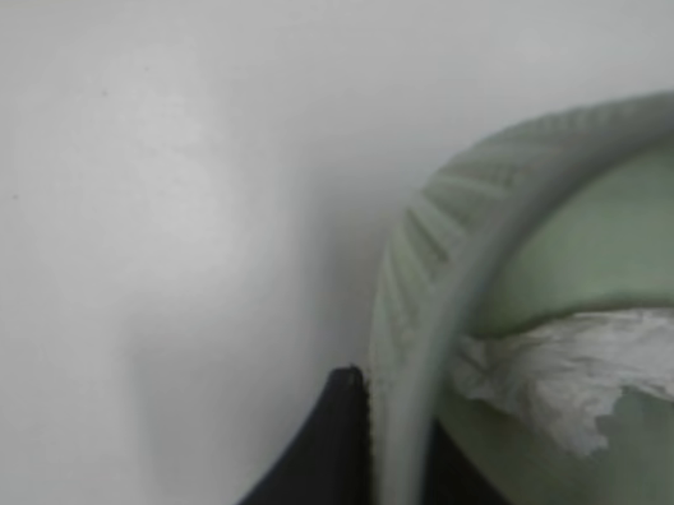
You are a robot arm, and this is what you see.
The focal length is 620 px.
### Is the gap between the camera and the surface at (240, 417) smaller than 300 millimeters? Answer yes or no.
Yes.

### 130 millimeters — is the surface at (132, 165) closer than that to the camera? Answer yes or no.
No.

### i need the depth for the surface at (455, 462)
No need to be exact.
It's 85 millimeters away.

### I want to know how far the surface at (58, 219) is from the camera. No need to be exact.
Roughly 183 millimeters from the viewpoint.

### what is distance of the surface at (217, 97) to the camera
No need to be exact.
The camera is 180 millimeters from the surface at (217, 97).

